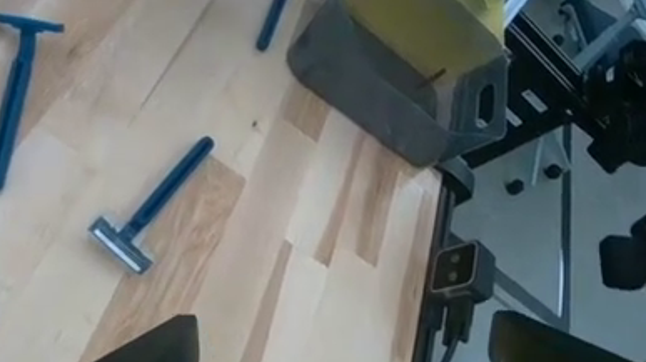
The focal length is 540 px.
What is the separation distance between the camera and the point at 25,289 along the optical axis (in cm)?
27.8

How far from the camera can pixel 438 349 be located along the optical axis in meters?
0.447

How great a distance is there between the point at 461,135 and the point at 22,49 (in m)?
0.348

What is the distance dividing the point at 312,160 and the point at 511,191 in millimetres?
2088

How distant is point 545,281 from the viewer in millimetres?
2237

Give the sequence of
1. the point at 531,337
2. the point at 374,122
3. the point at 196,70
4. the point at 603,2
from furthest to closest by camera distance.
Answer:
1. the point at 603,2
2. the point at 374,122
3. the point at 196,70
4. the point at 531,337

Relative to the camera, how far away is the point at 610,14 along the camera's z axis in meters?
2.164

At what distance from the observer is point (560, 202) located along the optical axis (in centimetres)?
259.9

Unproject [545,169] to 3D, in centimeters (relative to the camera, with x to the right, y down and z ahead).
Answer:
(106.8, -5.2, 266.0)

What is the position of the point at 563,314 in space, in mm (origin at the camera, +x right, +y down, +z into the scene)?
(998, 556, 2234)

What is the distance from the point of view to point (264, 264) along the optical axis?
0.380m

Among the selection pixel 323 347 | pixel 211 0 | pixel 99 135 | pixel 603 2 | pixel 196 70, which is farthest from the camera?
pixel 603 2

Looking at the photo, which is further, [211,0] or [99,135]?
[211,0]

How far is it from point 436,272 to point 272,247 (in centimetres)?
16.0

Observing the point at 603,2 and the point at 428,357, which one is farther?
the point at 603,2

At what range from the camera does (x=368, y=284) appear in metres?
0.434

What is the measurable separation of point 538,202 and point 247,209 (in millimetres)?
2316

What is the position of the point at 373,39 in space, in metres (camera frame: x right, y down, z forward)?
(0.051, -0.145, 0.574)

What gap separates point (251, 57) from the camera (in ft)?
1.498

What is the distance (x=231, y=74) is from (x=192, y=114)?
5.8cm

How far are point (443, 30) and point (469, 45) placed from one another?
3.3cm

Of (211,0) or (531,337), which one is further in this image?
(211,0)

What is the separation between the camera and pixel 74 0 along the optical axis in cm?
37.2
